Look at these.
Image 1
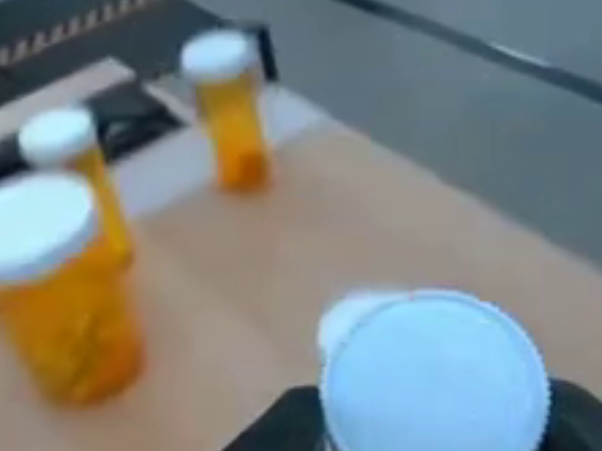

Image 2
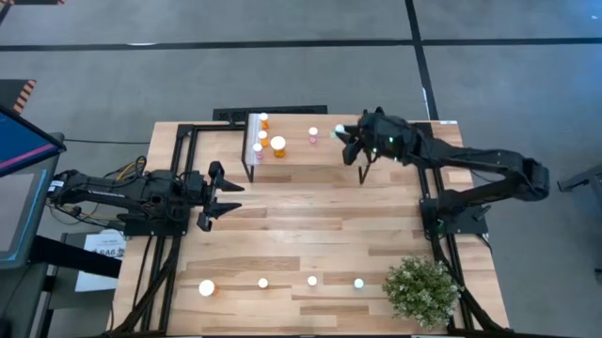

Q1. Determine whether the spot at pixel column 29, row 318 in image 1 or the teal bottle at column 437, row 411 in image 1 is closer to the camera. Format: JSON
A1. {"answer": "teal bottle at column 437, row 411 in image 1"}

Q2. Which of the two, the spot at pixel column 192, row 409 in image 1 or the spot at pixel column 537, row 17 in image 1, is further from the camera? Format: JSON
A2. {"answer": "spot at pixel column 537, row 17 in image 1"}

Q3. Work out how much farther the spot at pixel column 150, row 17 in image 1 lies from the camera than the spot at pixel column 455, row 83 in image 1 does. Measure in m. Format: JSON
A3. {"answer_m": 0.6}

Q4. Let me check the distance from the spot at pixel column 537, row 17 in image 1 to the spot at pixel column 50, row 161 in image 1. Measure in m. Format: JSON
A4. {"answer_m": 2.4}

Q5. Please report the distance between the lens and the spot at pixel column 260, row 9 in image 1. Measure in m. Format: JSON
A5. {"answer_m": 2.9}

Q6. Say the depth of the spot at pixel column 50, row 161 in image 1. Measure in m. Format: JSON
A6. {"answer_m": 0.3}

